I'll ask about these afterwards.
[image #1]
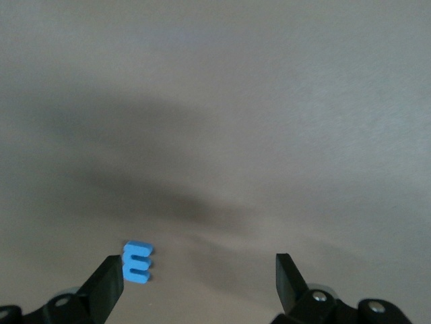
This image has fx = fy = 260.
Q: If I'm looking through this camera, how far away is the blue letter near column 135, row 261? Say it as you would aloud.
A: Two hundred thirty millimetres.
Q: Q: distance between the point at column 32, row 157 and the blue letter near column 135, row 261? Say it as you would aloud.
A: One hundred thirty-two millimetres.
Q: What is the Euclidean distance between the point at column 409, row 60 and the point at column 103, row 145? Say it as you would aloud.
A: Two hundred fifty-one millimetres.
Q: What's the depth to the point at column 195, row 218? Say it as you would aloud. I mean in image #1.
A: Two hundred twenty-eight millimetres.
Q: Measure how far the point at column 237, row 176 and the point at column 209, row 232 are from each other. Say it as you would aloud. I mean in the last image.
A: Fifty-five millimetres.
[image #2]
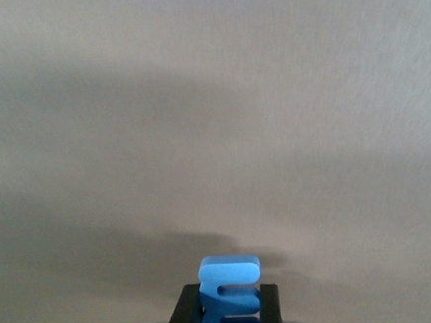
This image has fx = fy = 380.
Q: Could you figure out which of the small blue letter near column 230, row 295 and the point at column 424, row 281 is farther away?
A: The point at column 424, row 281.
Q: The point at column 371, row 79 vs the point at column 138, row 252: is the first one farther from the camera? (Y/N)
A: N.
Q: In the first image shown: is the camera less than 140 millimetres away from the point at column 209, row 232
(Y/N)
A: N.
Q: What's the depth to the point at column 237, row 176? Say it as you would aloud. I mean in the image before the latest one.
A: Two hundred eighteen millimetres.
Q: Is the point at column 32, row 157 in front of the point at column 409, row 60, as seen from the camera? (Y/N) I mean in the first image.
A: N.
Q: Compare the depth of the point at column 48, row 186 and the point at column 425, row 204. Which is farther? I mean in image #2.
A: The point at column 48, row 186.
